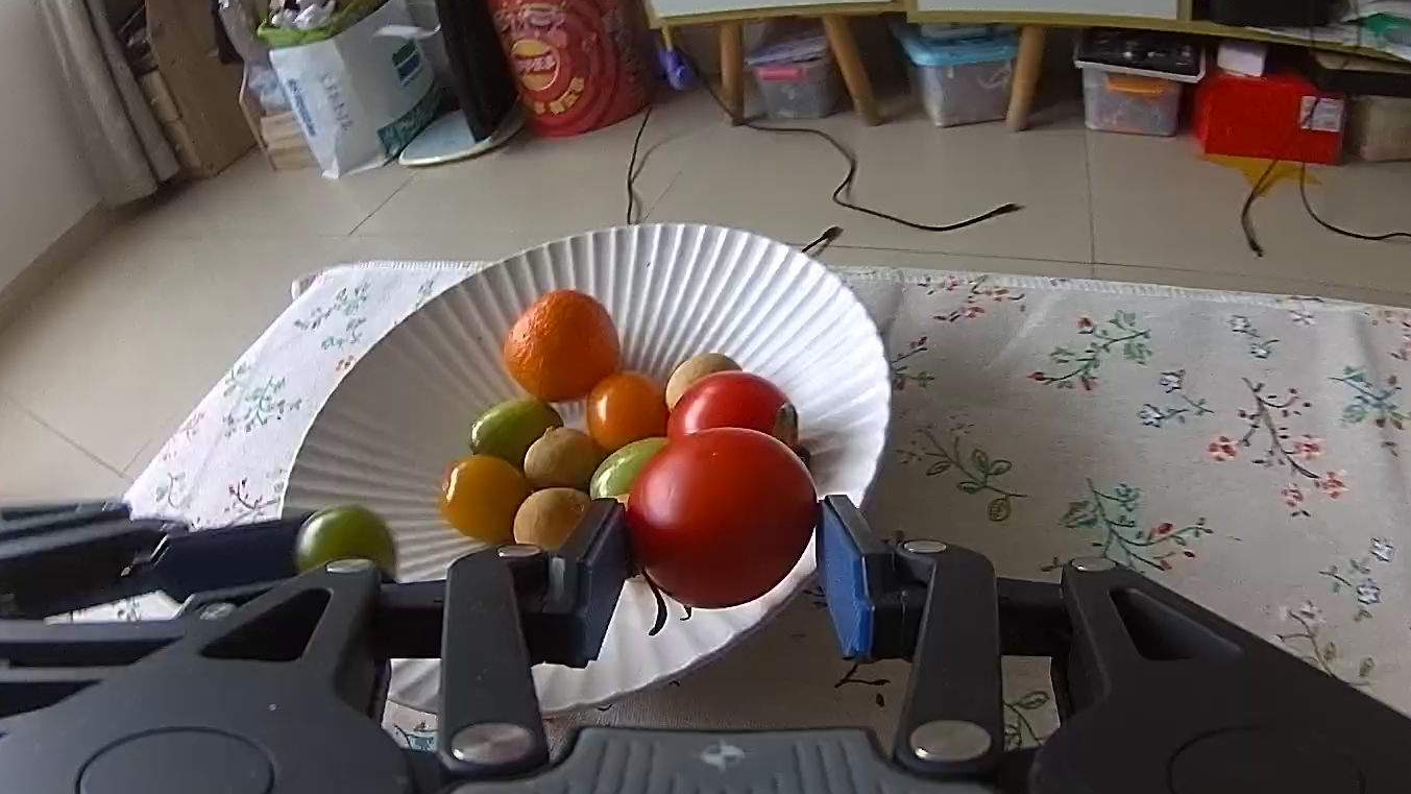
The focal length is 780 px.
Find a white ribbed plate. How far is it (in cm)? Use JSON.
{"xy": [383, 420], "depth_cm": 27.5}
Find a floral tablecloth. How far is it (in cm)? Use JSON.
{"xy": [1248, 441], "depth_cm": 21.9}
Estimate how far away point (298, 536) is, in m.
0.17
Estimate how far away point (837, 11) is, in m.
1.00
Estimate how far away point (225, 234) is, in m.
1.45
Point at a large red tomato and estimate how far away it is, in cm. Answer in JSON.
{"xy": [724, 514], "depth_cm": 13.4}
